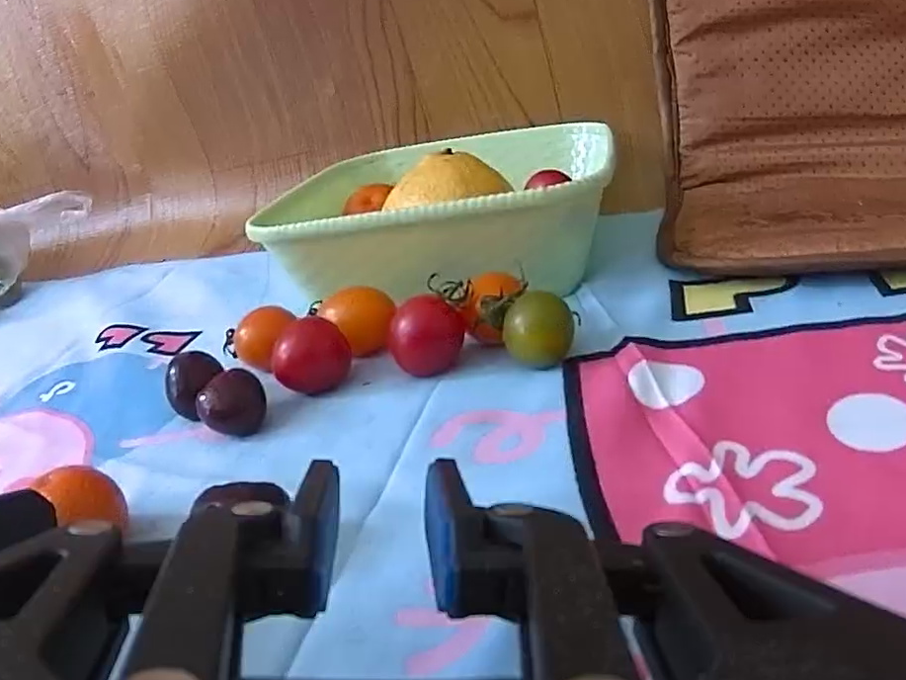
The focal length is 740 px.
Q1. From the viewpoint of someone standing in front of the camera but facing toward the lens, on which side, right or left, does the red tomato near (310, 358) sit relative to the yellow fruit near (448, 175)?
A1. right

Q2. With x counting up from the image's left edge, would assigning the red tomato near (310, 358)'s x to the yellow fruit near (448, 175) by mistake give an x that is too small or too large?
A2. too small

